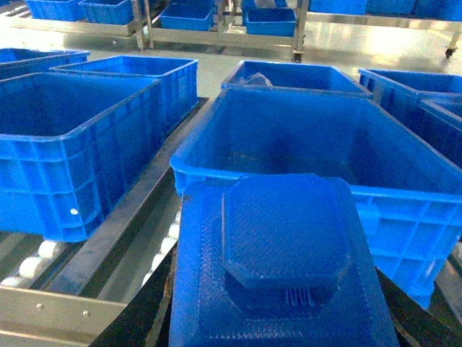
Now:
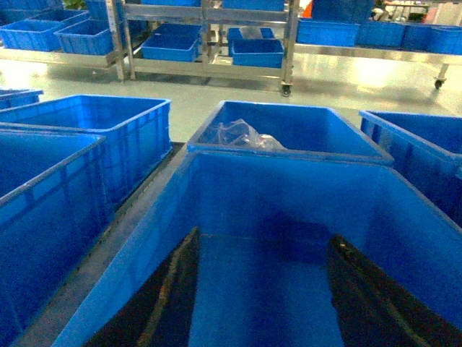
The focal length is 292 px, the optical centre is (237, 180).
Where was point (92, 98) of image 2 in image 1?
[132, 58]
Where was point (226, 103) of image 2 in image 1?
[245, 62]
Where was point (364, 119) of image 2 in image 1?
[362, 75]
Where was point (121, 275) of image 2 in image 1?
[202, 129]
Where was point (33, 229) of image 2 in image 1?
[128, 129]
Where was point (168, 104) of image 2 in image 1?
[196, 63]
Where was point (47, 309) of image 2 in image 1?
[137, 182]
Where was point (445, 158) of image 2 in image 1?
[412, 94]
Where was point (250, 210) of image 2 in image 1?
[266, 133]
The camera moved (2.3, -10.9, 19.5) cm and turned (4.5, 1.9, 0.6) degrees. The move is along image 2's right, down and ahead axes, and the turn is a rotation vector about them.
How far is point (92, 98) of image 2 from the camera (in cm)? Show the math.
Same point in image 1: (132, 58)
Lens distortion: small
Corrected for the turn = (132, 58) rotated by (-4.5, -1.9, -0.6) degrees = (123, 84)
Parallax in x = 123 - 92 = 31 px
Pixels from centre = 123 - 237 = -114 px
Depth = (focal length × move right - pixels from centre × move ahead) / parallax = (292 × 2.3 - (-114) × 19.5) / 31 = (671.6 - (-2223)) / 31 = 2894.6 / 31 = 93.4 cm
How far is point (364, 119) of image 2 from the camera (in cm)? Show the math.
Same point in image 1: (362, 75)
Lens distortion: small
Corrected for the turn = (362, 75) rotated by (-4.5, -1.9, -0.6) degrees = (347, 100)
Parallax in y = 100 - 119 = -19 px
Pixels from centre = 100 - 180 = -80 px
Depth = (focal length × move down - pixels from centre × move ahead) / parallax = (292 × (-10.9) - (-80) × 19.5) / (-19) = (-3182.8 - (-1560)) / (-19) = -1622.8 / (-19) = 85.4 cm
